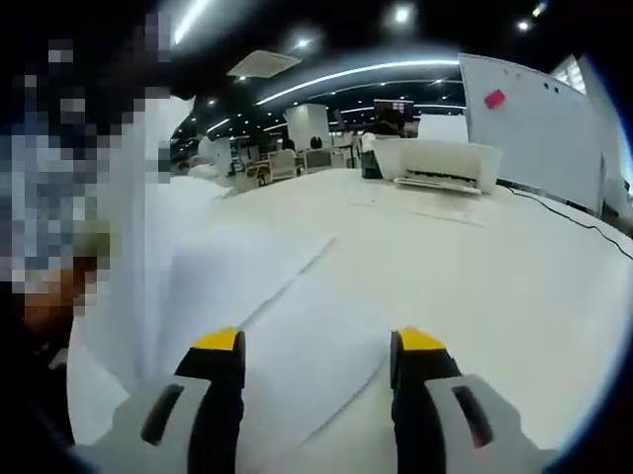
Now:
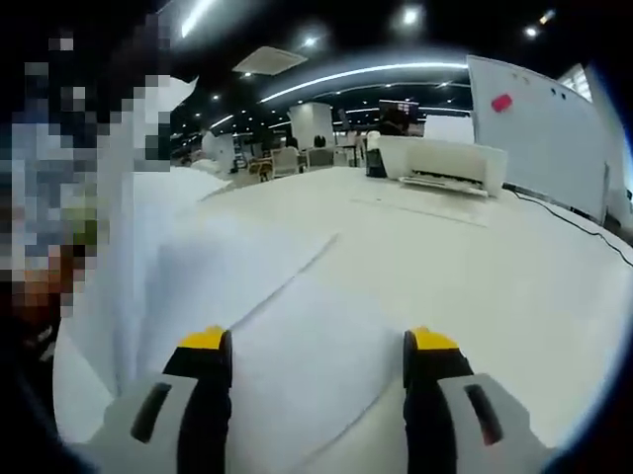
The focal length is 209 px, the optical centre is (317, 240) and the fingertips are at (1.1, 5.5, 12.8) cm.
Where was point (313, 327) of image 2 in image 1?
[314, 326]
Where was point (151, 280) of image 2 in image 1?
[164, 289]
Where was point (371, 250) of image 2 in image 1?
[366, 253]
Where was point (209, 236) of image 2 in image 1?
[214, 243]
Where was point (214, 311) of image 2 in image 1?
[221, 314]
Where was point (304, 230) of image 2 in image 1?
[303, 235]
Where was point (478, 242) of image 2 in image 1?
[470, 241]
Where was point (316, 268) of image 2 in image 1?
[315, 269]
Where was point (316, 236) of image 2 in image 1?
[316, 238]
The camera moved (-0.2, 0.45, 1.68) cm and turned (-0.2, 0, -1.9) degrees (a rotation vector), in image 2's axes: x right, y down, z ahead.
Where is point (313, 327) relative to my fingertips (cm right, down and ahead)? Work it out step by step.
Match in image 1: (314, 326)
Lens distortion: small
Corrected for the turn = (314, 326) rotated by (0.2, 0, 1.9) degrees = (311, 325)
Shift in x = 311 - 313 = -2 px, too small to triangulate
Depth by eye: about 13.5 cm
Right of the camera: about -0.2 cm
Down from the camera: about 6.0 cm
Offset = (right, down, depth) - fingertips = (-0.2, 6.0, 13.5) - (1.1, 5.5, 12.8) = (-1.3, 0.5, 0.7) cm
If I closed now, would that point be between the fingertips? maybe
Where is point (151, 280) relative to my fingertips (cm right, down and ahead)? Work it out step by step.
Match in image 1: (164, 289)
Lens distortion: large, but it mostly cancels out here
Corrected for the turn = (164, 289) rotated by (0.2, 0, 1.9) degrees = (163, 283)
Shift in x = 163 - 151 = 12 px
Pixels from centre = 163 - 317 = -154 px
Depth = (focal length * move right - pixels from centre * move ahead) / shift = (209 * (-0.2) - (-154) * 1.68) / 12 = (-41.8 - (-258.72)) / 12 = 216.92 / 12 = 18.1 cm
Right of the camera: about -19.1 cm
Down from the camera: about 4.7 cm
Offset = (right, down, depth) - fingertips = (-19.1, 4.7, 18.1) - (1.1, 5.5, 12.8) = (-20.2, -0.8, 5.3) cm
If I closed now, would that point be between the fingertips? no
